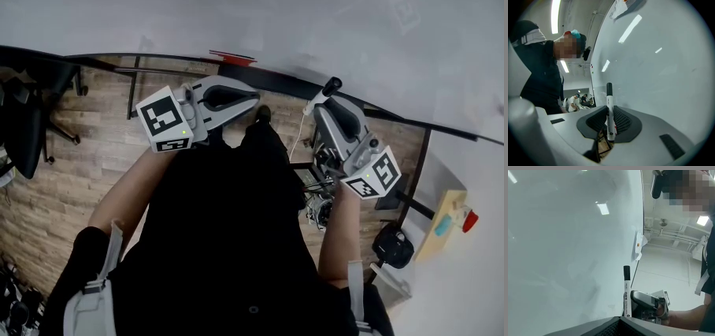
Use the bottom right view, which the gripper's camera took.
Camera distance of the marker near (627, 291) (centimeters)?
17.1
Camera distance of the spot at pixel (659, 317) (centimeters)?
17.8
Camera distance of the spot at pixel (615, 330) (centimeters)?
6.9
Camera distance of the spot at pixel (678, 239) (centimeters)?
217.0
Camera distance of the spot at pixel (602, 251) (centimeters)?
19.3
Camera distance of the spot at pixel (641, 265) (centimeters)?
245.4
